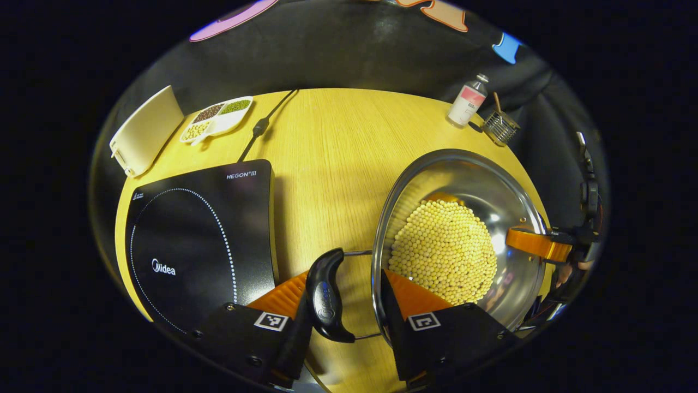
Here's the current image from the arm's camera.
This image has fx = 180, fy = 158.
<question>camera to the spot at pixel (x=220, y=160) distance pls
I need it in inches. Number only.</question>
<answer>8.3</answer>
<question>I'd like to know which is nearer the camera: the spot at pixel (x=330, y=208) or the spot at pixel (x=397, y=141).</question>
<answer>spot at pixel (x=330, y=208)</answer>
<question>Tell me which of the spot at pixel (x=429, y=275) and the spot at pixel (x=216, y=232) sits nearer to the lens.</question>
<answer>spot at pixel (x=216, y=232)</answer>
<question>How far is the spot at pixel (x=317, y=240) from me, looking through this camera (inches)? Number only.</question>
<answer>7.1</answer>
